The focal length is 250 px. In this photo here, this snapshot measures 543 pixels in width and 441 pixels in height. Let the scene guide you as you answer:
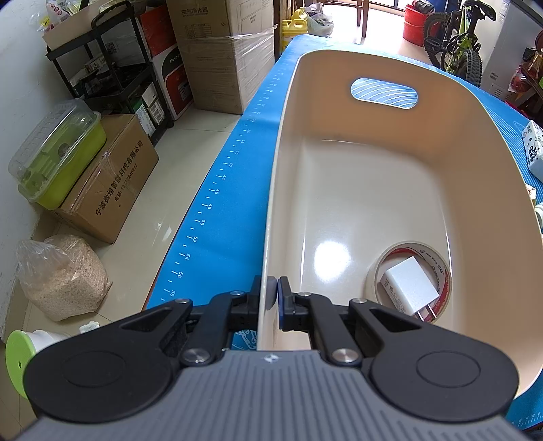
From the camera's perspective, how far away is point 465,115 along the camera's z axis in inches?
7.83

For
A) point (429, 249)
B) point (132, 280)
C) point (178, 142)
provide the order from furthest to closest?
point (178, 142) → point (132, 280) → point (429, 249)

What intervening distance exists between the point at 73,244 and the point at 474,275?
90.2 cm

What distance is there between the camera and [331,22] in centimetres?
124.7

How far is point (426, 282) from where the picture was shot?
7.37 inches

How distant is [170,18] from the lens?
63.0 cm

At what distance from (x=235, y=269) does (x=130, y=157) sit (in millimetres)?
712

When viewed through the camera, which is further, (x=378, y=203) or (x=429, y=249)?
(x=378, y=203)

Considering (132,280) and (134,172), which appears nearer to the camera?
(132,280)

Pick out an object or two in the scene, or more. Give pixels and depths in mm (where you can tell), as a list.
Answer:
- black shelf [112,75]: 615 mm
- white charger plug [408,288]: 187 mm
- bicycle [457,37]
- cream plastic bin [339,204]: 254 mm

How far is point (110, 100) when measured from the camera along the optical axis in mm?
673

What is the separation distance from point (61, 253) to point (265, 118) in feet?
2.174

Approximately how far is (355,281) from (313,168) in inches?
5.15

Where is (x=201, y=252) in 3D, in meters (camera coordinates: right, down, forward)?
(-0.069, 0.030, 0.240)

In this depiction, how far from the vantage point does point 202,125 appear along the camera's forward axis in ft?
3.207

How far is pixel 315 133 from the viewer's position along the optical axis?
0.948 feet

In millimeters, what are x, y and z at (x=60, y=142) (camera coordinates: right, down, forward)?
(-598, -224, 505)

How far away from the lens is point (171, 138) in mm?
951
